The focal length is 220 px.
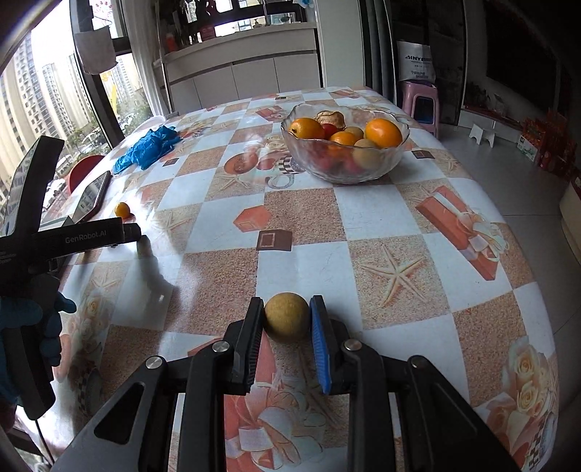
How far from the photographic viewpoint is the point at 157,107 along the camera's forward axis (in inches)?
47.69

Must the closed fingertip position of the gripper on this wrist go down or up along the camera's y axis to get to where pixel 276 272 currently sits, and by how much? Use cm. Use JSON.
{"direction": "up", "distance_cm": 2.0}

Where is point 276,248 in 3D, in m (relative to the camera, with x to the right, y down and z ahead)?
(-0.006, 0.000, 0.160)

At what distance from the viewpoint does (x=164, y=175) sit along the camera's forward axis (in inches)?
10.65

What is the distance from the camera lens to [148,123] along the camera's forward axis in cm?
102.5

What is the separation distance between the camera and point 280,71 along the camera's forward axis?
3.720 ft

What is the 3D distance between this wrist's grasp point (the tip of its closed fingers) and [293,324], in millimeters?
24

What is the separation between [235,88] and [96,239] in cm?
157.0

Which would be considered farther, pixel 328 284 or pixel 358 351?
pixel 328 284

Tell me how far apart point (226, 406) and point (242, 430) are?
0.054ft

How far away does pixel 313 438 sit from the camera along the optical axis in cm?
8.2

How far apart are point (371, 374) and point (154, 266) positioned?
0.18 m

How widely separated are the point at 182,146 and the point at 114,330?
0.32m

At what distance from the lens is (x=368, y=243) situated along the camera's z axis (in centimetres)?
15.3

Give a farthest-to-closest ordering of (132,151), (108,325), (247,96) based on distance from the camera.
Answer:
1. (247,96)
2. (132,151)
3. (108,325)

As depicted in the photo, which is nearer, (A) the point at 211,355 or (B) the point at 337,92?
(A) the point at 211,355

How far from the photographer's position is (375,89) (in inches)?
43.46

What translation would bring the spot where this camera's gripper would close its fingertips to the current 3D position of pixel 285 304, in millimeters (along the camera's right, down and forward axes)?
(-1, -8, -20)

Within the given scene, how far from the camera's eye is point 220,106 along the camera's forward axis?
0.47 metres

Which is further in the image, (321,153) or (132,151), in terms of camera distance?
(132,151)

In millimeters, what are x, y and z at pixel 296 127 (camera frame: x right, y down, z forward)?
(11, -110, 183)

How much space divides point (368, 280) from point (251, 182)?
0.489 feet

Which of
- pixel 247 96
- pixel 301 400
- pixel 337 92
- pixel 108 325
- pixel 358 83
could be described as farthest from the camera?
pixel 247 96

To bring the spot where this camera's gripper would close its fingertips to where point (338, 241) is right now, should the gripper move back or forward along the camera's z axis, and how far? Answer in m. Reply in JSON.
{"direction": "forward", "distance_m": 0.028}

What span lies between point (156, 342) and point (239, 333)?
0.08 metres

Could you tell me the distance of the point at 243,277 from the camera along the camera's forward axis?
0.15m

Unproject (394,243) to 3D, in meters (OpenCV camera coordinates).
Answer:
(0.080, -0.004, 0.149)
